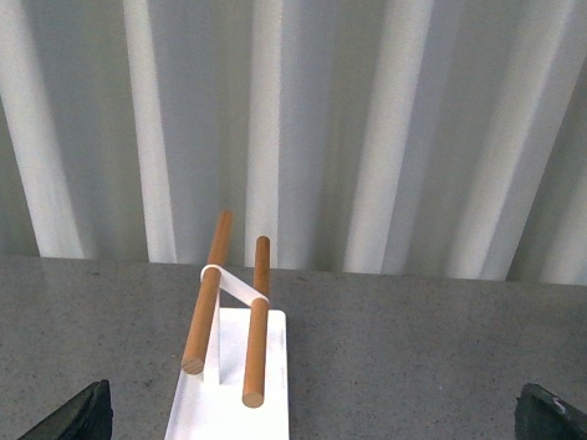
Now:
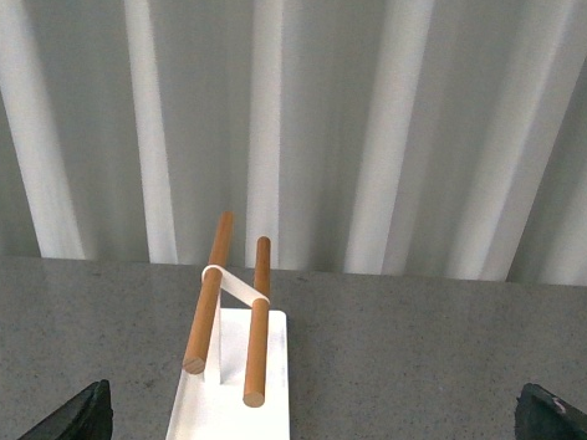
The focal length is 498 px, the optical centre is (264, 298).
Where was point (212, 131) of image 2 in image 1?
[211, 130]
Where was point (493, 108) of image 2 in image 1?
[493, 107]
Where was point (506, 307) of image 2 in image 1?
[506, 307]
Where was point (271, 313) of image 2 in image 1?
[271, 313]
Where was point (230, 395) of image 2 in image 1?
[229, 395]
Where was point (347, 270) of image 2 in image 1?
[347, 269]
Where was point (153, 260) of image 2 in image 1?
[152, 259]
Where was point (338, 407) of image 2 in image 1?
[338, 406]
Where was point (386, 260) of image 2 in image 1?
[386, 259]
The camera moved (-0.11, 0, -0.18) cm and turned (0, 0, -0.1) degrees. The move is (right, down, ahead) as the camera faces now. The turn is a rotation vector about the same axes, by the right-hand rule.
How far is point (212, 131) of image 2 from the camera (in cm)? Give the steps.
Same point in image 1: (211, 130)
Lens distortion: small
Without the rotation = (211, 130) rotated by (0, 0, 0.1) degrees = (211, 130)
Parallax in x = 211 - 212 = -1 px, too small to triangulate
Depth by eye ~ 63.4 cm
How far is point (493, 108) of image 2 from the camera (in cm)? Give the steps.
Same point in image 1: (493, 107)
Lens distortion: small
Without the rotation = (493, 107) rotated by (0, 0, 0.1) degrees = (493, 107)
Parallax in y = 107 - 108 = -1 px, too small to triangulate
Depth by eye ~ 60.9 cm
